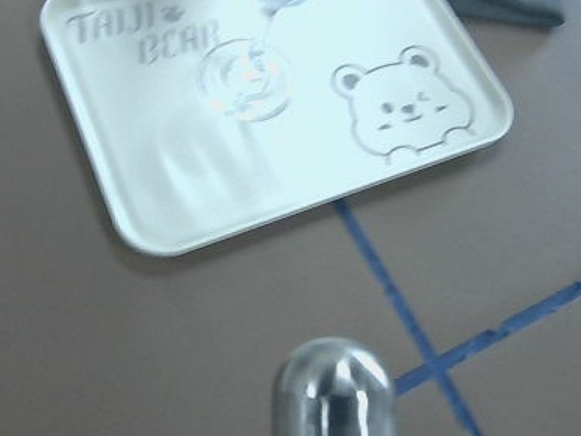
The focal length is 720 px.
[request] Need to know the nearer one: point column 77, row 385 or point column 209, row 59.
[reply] point column 77, row 385
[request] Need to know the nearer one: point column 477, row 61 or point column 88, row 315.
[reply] point column 88, row 315
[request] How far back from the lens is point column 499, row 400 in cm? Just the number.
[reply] 46.1
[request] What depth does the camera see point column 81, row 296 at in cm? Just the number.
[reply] 43.7
